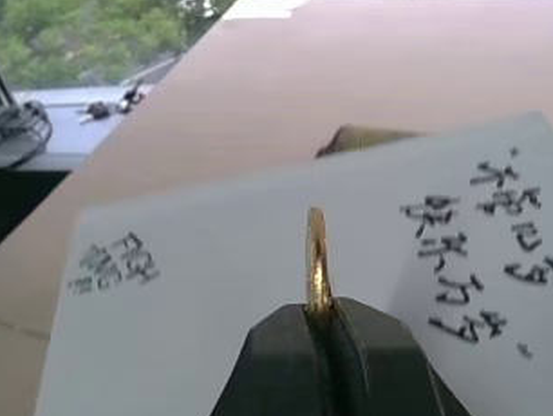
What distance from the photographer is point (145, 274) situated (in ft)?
0.47

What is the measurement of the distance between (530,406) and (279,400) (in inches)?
2.00

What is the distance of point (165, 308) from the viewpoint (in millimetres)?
136

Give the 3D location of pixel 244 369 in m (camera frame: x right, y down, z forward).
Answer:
(-0.004, 0.017, 0.075)

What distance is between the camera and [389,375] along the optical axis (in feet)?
0.24

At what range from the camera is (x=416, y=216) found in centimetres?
14.1

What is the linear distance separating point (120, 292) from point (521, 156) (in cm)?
8.6

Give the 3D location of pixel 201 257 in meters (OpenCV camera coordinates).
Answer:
(-0.016, 0.010, 0.145)

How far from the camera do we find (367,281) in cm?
13.1

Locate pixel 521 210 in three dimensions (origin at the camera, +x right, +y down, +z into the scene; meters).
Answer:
(0.045, 0.001, 0.136)

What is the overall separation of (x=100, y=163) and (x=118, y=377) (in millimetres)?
445

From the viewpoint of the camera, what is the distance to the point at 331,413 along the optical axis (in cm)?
6.8

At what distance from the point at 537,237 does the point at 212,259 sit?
62mm

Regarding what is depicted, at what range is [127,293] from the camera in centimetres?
14.1

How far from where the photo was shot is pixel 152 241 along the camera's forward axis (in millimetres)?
152

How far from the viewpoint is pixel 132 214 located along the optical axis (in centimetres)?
16.1
